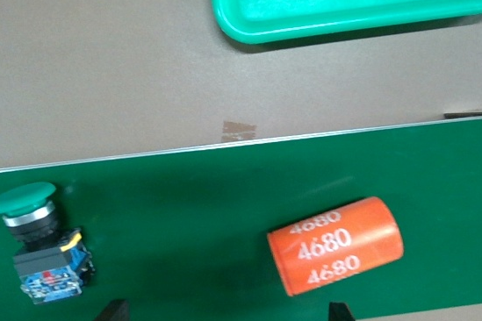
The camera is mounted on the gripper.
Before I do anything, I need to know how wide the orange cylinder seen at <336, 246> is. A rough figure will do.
About 0.04 m.
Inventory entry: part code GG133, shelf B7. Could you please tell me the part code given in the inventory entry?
The part code in the entry is GG133.
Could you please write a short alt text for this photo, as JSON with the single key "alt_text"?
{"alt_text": "An orange cylinder marked 4680 and a green-capped push button on a green surface, with part of a green tray above."}
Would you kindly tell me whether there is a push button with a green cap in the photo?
Yes, there is a push button with a green cap on the left.
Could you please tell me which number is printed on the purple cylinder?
The cylinder is orange; it reads 4680.
